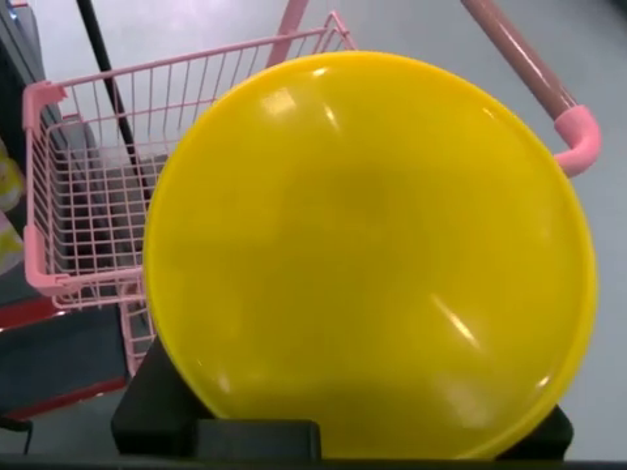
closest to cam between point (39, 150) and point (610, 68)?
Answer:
point (39, 150)
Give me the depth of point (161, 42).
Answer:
1.74 m
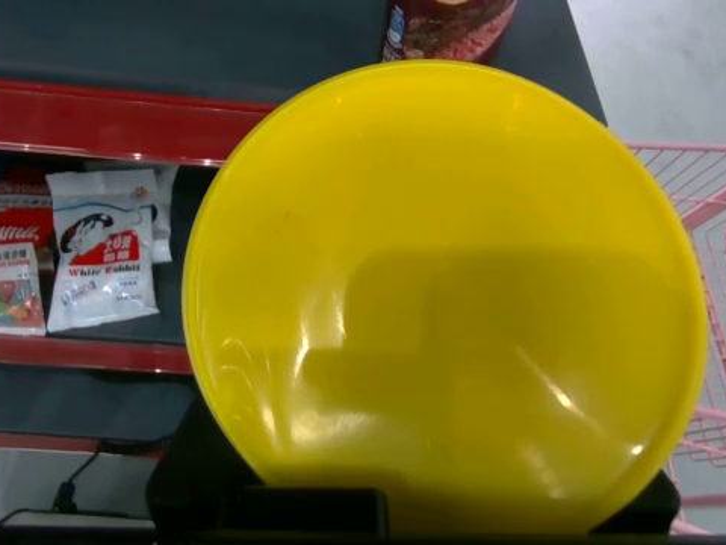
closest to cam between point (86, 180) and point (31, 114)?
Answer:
point (31, 114)
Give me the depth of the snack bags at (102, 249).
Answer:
0.64 m
